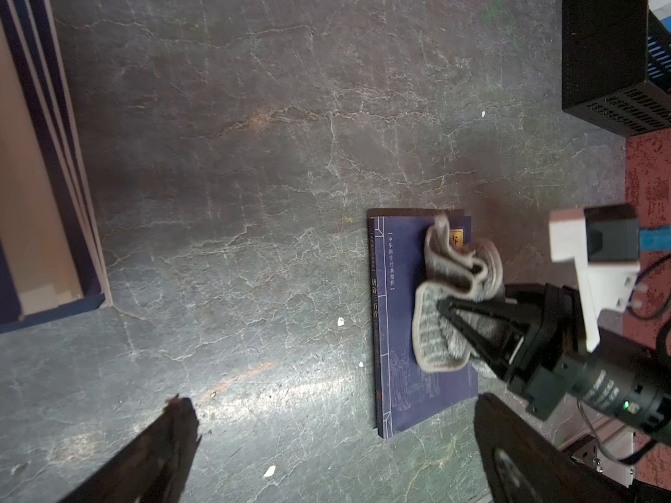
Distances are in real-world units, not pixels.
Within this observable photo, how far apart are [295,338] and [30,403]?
15.0 centimetres

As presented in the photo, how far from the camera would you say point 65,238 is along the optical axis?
4.72 inches

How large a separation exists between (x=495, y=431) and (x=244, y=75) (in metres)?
0.235

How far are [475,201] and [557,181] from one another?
19.9cm

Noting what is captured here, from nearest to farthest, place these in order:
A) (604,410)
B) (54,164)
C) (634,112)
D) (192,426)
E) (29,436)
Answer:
1. (192,426)
2. (54,164)
3. (29,436)
4. (604,410)
5. (634,112)

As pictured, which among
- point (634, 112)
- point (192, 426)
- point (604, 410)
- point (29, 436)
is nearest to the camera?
point (192, 426)

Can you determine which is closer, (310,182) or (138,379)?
(138,379)

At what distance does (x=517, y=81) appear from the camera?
1.216 ft

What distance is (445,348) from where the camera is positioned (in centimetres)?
28.5

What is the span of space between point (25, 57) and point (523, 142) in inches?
18.44

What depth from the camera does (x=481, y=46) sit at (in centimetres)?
33.3

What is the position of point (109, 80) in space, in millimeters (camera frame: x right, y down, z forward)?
(-133, -94, 165)

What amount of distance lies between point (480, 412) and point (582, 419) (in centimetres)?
57.0

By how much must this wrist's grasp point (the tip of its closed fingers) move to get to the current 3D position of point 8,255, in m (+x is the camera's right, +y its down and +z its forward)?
(-0.103, -0.049, -0.007)

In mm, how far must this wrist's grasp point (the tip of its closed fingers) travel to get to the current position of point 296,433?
158

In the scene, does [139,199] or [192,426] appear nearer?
[192,426]

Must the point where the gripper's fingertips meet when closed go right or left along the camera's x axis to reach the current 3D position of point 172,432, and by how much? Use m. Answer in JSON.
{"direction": "left", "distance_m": 0.047}

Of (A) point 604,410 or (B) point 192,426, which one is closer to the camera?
(B) point 192,426

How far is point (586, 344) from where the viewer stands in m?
0.200

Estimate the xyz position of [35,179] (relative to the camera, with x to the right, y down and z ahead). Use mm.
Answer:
(-120, -27, 112)

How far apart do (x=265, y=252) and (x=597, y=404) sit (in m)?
0.265

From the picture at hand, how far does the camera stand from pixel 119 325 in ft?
0.553

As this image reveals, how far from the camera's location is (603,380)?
7.92 inches

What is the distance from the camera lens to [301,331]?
226 millimetres

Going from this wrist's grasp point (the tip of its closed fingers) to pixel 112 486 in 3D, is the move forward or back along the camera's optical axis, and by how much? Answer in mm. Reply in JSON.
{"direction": "back", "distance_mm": 34}

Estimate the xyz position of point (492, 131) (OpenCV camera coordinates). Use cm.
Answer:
(19.1, -13.7, 34.4)

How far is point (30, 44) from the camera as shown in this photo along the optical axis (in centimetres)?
12.2
